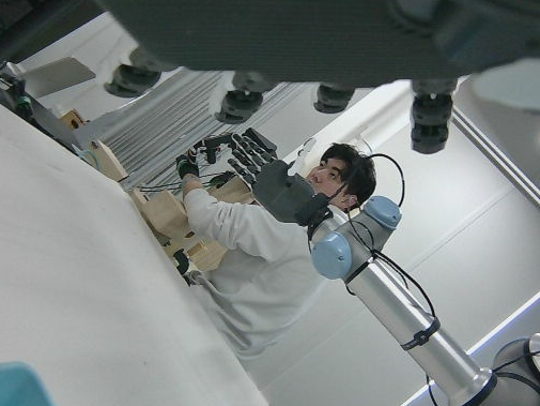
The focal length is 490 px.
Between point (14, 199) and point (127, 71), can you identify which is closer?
point (127, 71)

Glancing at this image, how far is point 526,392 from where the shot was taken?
707 millimetres

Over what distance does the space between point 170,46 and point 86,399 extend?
0.481 metres

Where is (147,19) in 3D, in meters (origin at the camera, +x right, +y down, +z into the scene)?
(-0.022, -0.032, 0.087)

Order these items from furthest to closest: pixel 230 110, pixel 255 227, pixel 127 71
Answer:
pixel 255 227 > pixel 230 110 > pixel 127 71

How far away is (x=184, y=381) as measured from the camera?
0.740m

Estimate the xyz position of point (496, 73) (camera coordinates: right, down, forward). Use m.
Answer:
(0.042, -0.024, 0.090)

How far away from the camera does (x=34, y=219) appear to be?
0.656 m

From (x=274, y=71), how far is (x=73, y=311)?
560 mm

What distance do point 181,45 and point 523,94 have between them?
68 millimetres

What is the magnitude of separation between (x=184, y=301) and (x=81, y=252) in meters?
0.350

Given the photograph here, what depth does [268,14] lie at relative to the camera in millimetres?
82

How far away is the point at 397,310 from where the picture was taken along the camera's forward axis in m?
0.764

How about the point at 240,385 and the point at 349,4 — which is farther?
the point at 240,385

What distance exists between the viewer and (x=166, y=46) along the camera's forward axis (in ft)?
0.305

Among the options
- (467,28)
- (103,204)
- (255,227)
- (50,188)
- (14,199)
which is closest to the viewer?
(467,28)

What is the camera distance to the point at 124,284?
781 mm

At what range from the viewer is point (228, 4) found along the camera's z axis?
0.267 feet

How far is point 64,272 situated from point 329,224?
1.384ft

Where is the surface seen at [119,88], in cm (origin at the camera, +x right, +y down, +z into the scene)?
(-6.6, -5.0, 21.8)

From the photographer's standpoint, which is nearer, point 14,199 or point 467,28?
point 467,28

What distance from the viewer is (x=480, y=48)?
0.265ft

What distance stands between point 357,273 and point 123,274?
37.9cm
